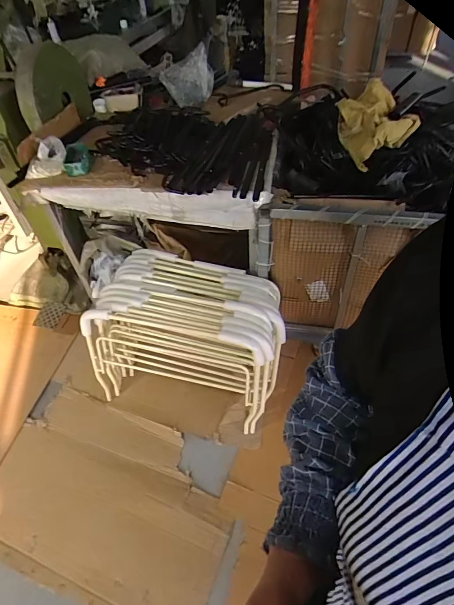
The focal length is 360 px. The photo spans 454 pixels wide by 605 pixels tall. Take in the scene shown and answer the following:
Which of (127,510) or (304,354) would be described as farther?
(304,354)

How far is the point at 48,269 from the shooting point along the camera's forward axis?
2.009 meters

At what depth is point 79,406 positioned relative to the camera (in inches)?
62.56

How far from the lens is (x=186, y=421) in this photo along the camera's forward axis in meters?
1.495

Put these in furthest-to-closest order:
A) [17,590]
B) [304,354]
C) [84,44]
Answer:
[84,44] > [304,354] > [17,590]

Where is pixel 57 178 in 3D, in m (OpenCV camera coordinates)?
(-0.626, -0.458, 1.332)

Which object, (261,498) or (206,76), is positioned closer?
(261,498)

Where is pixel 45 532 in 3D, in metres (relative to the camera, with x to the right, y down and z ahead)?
(-0.640, 0.812, 1.271)

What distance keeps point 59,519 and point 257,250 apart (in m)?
1.218

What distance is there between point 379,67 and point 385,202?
1.118 m

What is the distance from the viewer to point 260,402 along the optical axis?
4.573 ft

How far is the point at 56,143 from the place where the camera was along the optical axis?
1.360 meters

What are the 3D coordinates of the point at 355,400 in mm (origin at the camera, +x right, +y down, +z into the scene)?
(141, 108, 397)

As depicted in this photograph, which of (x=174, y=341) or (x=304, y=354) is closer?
(x=174, y=341)

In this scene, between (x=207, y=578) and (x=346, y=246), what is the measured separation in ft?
3.956

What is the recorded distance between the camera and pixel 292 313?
5.302 feet

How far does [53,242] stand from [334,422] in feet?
6.363

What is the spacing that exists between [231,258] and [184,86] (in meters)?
0.855

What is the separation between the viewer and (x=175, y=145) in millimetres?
1415

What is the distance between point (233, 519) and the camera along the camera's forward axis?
4.138 feet

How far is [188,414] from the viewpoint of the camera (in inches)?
59.38

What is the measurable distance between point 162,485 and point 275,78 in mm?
2081

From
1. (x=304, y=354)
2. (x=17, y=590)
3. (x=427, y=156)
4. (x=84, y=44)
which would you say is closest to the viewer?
(x=17, y=590)
